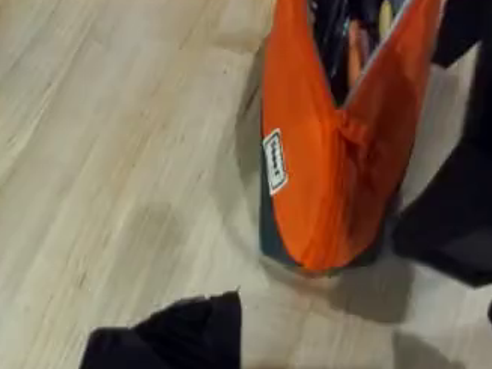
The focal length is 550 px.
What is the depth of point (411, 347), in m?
0.345
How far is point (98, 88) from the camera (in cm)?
40.3
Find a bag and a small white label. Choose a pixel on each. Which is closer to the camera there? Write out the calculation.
Bag: pixel (334, 157), depth ≈ 28.2 cm
Small white label: pixel (271, 142), depth ≈ 34.1 cm
Comparison: 28.2 < 34.1
Answer: bag
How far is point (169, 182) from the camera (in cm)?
38.0
